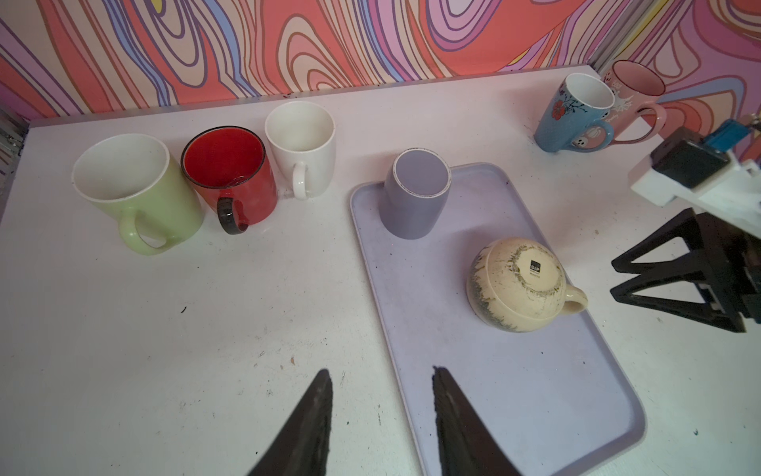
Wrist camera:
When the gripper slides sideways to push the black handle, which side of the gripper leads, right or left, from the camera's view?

left

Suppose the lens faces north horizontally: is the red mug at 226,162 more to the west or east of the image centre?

west

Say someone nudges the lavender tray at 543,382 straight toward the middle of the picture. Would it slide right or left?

left

